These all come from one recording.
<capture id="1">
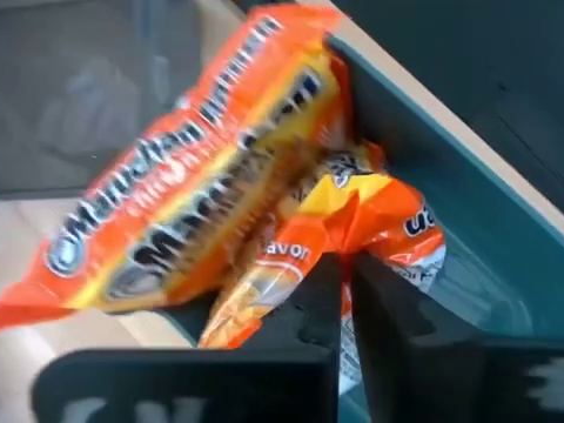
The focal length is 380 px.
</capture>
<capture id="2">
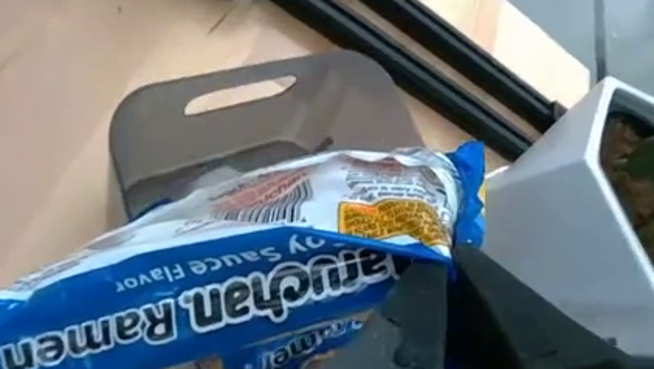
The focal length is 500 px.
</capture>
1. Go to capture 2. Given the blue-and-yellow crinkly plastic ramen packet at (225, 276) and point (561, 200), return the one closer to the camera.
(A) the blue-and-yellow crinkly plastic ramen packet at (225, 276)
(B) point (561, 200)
A
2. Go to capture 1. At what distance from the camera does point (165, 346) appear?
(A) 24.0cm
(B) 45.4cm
A
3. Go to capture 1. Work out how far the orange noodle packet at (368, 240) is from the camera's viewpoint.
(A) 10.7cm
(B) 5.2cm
A
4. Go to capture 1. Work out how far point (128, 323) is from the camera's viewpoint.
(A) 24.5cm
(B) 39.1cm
A
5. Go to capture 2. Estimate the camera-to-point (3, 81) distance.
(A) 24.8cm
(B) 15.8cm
A
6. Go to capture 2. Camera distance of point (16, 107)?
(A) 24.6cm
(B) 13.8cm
A
